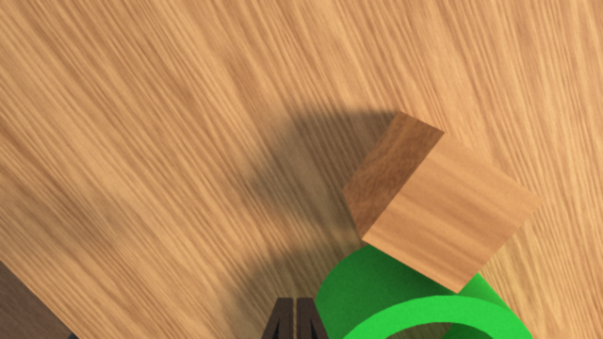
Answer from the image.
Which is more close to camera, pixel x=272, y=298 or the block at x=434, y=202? The block at x=434, y=202
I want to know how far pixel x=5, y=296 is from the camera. 121.6 cm
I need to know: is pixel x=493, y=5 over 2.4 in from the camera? Yes
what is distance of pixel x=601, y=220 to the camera 18.5 cm
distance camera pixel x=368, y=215 13.1 cm
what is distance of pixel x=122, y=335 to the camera 19.9 cm
